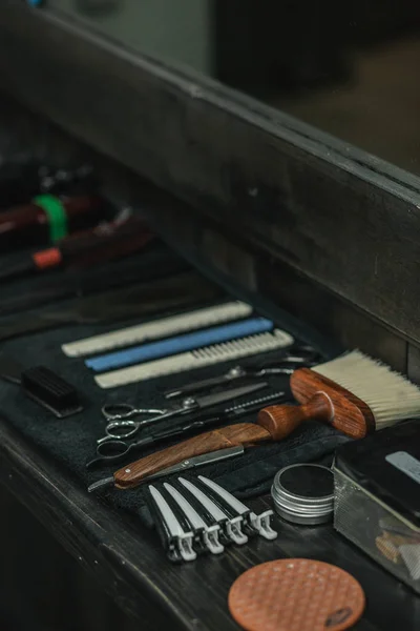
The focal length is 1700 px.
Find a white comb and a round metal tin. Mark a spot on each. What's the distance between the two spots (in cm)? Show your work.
White comb: pixel (197, 359), depth ≈ 145.1 cm
Round metal tin: pixel (303, 493), depth ≈ 123.3 cm
Difference across the image ≈ 12.1 cm
Depth difference = 145.1 − 123.3 = 21.8 cm
Distance = √(difference across the image² + depth difference²) = √(12.1² + 21.8²) = 24.9 cm
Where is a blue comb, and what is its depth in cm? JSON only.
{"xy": [182, 343], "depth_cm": 147.8}
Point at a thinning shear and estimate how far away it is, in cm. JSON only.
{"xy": [154, 415], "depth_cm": 136.7}
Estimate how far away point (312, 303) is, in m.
1.500
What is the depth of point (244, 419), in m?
1.366
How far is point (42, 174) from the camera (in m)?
1.785
